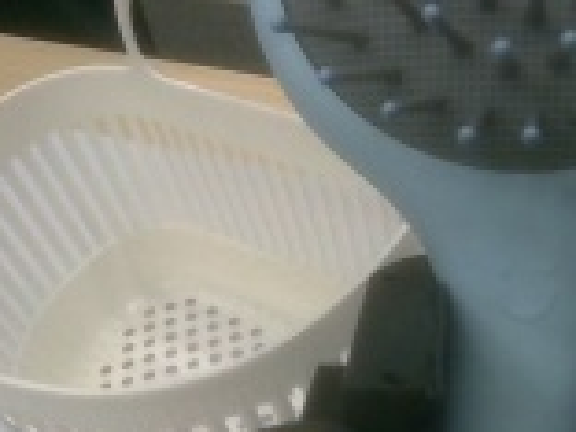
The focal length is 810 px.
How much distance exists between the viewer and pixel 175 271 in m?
0.345

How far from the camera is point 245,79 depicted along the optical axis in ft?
1.695

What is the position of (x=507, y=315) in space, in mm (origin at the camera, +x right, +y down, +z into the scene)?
(24, 11, 86)

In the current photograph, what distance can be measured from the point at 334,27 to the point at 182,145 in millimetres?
216

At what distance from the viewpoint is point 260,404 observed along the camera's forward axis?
194mm

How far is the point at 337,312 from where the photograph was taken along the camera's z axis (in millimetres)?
189

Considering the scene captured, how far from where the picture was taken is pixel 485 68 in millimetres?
84

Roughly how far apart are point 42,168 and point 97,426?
133mm

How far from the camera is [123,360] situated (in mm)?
329

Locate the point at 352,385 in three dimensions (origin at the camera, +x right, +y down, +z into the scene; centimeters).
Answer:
(0.6, 1.6, 7.4)

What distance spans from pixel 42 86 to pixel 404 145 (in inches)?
9.10

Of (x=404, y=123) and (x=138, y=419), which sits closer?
(x=404, y=123)

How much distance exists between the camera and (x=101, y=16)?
168.6 centimetres

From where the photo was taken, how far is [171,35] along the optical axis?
1.962 m

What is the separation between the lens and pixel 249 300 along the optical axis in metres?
0.334

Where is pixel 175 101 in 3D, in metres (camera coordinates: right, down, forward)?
(-0.036, -0.038, 0.286)

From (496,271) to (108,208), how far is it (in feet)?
0.843

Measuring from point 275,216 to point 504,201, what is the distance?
21.5 centimetres

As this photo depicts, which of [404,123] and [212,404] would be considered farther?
[212,404]
